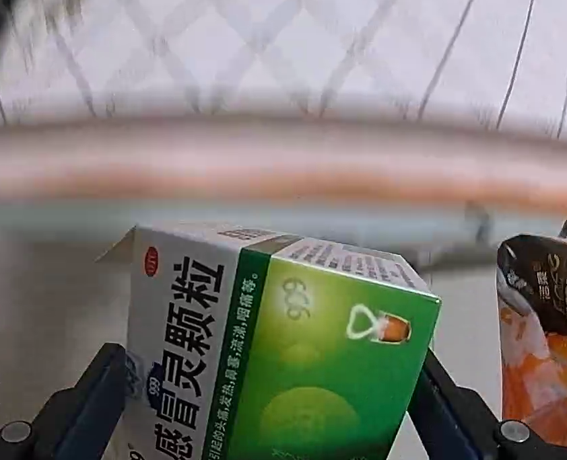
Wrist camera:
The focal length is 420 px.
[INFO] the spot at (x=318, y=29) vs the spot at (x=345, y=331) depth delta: 18.2 centimetres
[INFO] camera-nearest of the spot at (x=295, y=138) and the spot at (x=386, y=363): The spot at (x=386, y=363)
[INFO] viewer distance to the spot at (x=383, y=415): 8.6 centimetres
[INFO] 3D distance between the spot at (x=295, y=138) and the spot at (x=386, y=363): 18.3 centimetres
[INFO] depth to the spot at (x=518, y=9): 30.8 centimetres
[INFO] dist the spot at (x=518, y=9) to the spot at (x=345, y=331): 38.6 centimetres
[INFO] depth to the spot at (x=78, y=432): 7.4 centimetres
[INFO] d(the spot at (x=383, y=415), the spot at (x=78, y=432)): 6.8 centimetres
